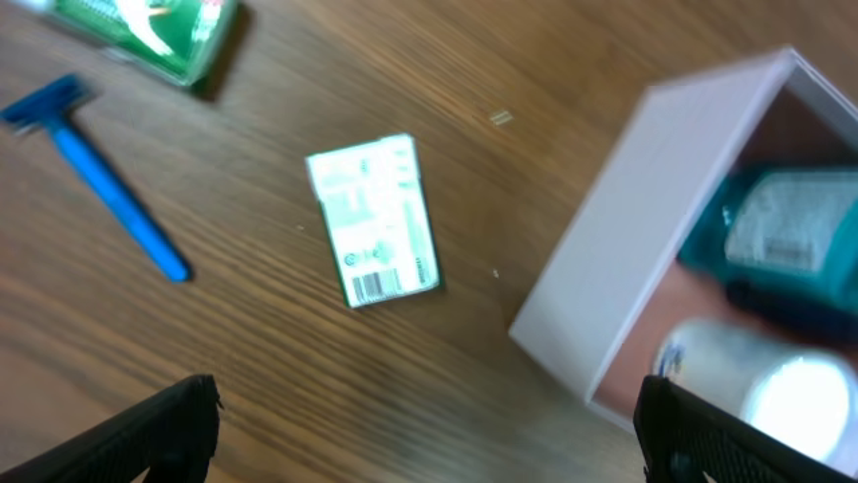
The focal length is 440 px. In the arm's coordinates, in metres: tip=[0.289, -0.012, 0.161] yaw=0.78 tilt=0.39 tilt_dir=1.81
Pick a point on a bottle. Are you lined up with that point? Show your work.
Bottle: at (772, 239)
Where the gripper would land: (372, 270)
Error right in the picture: about 0.221 m
Error up in the picture: about 0.020 m
Picture right, in the arm's axes = (cos(yaw), sin(yaw)) = (cos(0.78), sin(0.78)) = (0.711, 0.703)
Picture up, in the arm's axes = (-sin(yaw), cos(yaw)) = (-0.703, 0.711)
Move = error right * picture right + error up * picture up = 0.221 * (0.711, 0.703) + 0.020 * (-0.703, 0.711) = (0.143, 0.170) m
Goal = tip + move = (0.289, -0.012) + (0.143, 0.170) = (0.432, 0.158) m
Length of the move = sqrt(0.143^2 + 0.170^2) = 0.222 m
Lined up (within 0.02 m)? 0.222 >= 0.02, so no
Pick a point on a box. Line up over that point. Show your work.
Box: at (587, 297)
Where the gripper would land: (372, 270)
Error right in the picture: about 0.113 m
Error up in the picture: about -0.012 m
Picture right, in the arm's axes = (cos(yaw), sin(yaw)) = (cos(0.78), sin(0.78)) = (0.711, 0.703)
Picture up, in the arm's axes = (-sin(yaw), cos(yaw)) = (-0.703, 0.711)
Move = error right * picture right + error up * picture up = 0.113 * (0.711, 0.703) + (-0.012) * (-0.703, 0.711) = (0.089, 0.071) m
Goal = tip + move = (0.289, -0.012) + (0.089, 0.071) = (0.378, 0.059) m
Length of the move = sqrt(0.089^2 + 0.071^2) = 0.114 m
Lined up before the move (within 0.02 m)? 0.114 >= 0.02, so no
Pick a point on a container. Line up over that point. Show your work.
Container: at (782, 384)
Where the gripper would land: (372, 270)
Error right in the picture: about 0.224 m
Error up in the picture: about -0.062 m
Picture right, in the arm's axes = (cos(yaw), sin(yaw)) = (cos(0.78), sin(0.78)) = (0.711, 0.703)
Picture up, in the arm's axes = (-sin(yaw), cos(yaw)) = (-0.703, 0.711)
Move = error right * picture right + error up * picture up = 0.224 * (0.711, 0.703) + (-0.062) * (-0.703, 0.711) = (0.203, 0.113) m
Goal = tip + move = (0.289, -0.012) + (0.203, 0.113) = (0.492, 0.101) m
Length of the move = sqrt(0.203^2 + 0.113^2) = 0.232 m
Lined up before the move (within 0.02 m)? 0.232 >= 0.02, so no
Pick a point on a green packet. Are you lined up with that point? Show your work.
Green packet: at (365, 175)
Where the gripper would land: (372, 270)
Error right in the picture: about -0.004 m
Error up in the picture: about 0.052 m
Picture right, in the arm's axes = (cos(yaw), sin(yaw)) = (cos(0.78), sin(0.78)) = (0.711, 0.703)
Picture up, in the arm's axes = (-sin(yaw), cos(yaw)) = (-0.703, 0.711)
Move = error right * picture right + error up * picture up = -0.004 * (0.711, 0.703) + 0.052 * (-0.703, 0.711) = (-0.039, 0.034) m
Goal = tip + move = (0.289, -0.012) + (-0.039, 0.034) = (0.250, 0.022) m
Length of the move = sqrt((-0.039)^2 + 0.034^2) = 0.052 m
Lined up (within 0.02 m)? 0.052 >= 0.02, so no
